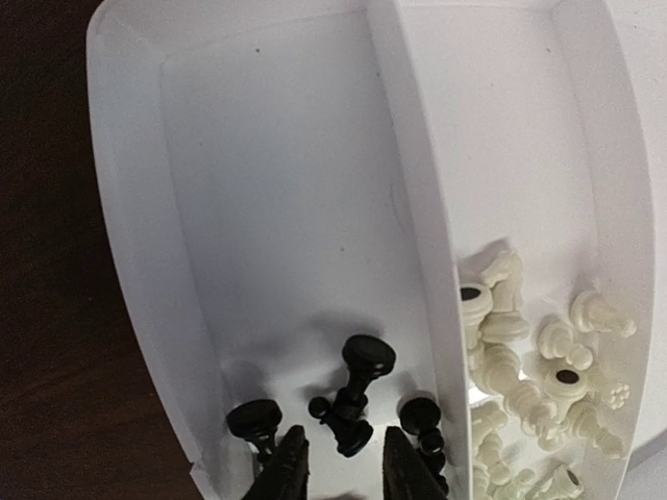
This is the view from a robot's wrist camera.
1. Find the distance between pixel (198, 297) and the camera.
0.113 metres
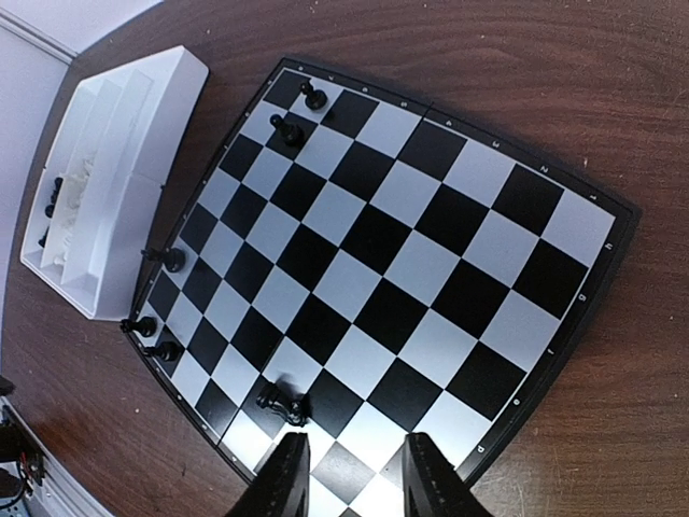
2. Find the distance between pixel (579, 333) and the camera.
0.159 metres
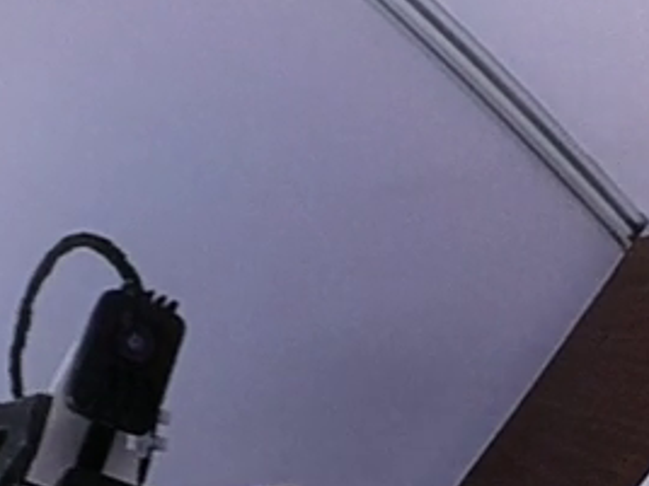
3. Find the distance between pixel (531, 349) and the camera.
0.731 metres
